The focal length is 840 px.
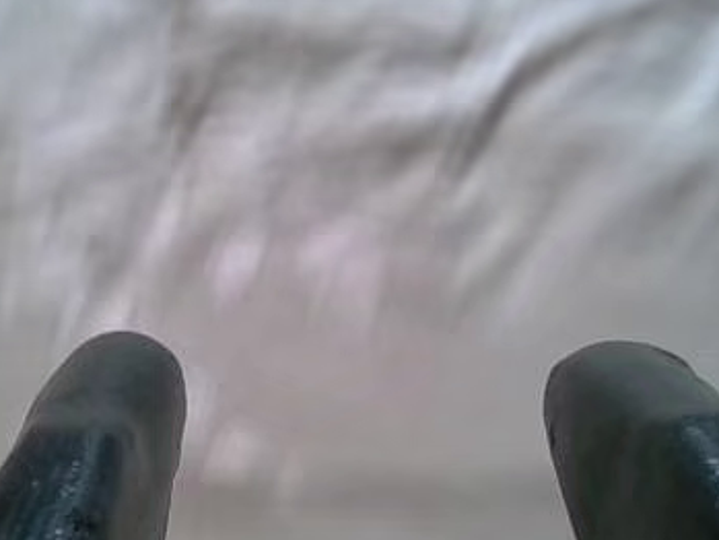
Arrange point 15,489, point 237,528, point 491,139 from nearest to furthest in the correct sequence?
point 15,489, point 237,528, point 491,139

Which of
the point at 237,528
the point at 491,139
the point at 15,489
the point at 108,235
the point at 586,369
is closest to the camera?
the point at 15,489

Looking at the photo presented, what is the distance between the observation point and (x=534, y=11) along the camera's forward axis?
424mm

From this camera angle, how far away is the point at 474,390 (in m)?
0.33

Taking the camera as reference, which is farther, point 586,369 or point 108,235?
point 108,235

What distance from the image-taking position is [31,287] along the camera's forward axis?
0.31 meters

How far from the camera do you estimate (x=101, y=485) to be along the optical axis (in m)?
0.07

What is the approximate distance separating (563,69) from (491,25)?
0.132 feet

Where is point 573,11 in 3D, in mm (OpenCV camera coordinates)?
(105, -127, 429)

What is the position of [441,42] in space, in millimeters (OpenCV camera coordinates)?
(38, -107, 404)

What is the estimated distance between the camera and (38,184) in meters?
0.33

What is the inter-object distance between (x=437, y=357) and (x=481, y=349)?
0.02 m

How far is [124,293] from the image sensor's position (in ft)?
1.04

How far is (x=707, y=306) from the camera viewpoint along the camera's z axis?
0.36m

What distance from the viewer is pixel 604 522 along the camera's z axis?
0.290ft

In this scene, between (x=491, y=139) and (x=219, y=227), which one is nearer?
(x=219, y=227)

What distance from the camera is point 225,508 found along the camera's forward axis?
0.947 feet

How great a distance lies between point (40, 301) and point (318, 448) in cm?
11.9

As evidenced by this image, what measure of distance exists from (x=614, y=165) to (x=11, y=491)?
0.36 m

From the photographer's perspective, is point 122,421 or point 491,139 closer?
point 122,421

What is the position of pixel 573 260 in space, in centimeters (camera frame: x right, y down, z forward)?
(9.0, -0.4, 36.3)

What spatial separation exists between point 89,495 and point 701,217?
0.37 meters
